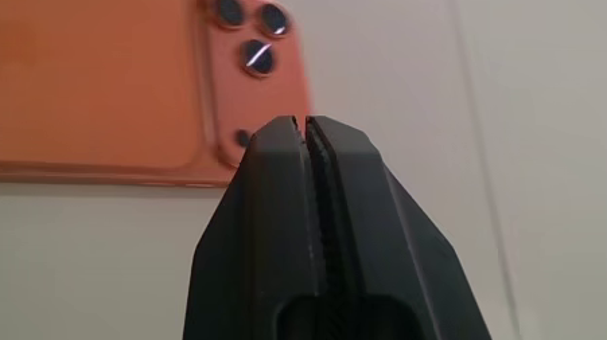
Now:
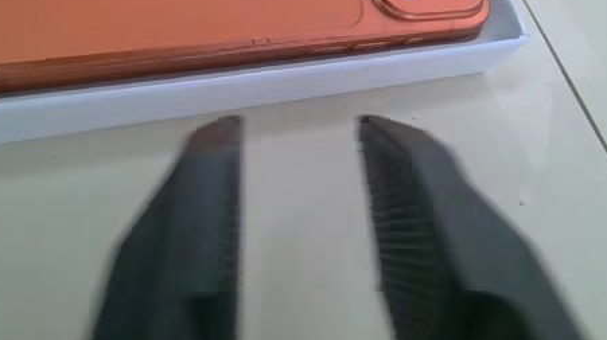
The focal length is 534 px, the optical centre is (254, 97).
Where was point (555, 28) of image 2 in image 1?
out of view
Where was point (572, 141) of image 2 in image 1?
out of view
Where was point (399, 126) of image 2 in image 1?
on the gripper
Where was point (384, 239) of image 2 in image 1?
on the gripper
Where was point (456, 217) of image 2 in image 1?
on the gripper
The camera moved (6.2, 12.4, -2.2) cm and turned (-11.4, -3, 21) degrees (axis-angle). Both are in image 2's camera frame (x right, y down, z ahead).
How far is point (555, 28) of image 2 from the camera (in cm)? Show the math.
Same point in image 1: out of view, so can't triangulate
Depth by eye ≈ 21.2 cm
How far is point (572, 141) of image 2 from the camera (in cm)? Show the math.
Same point in image 1: out of view, so can't triangulate
Depth by eye ≈ 18.7 cm
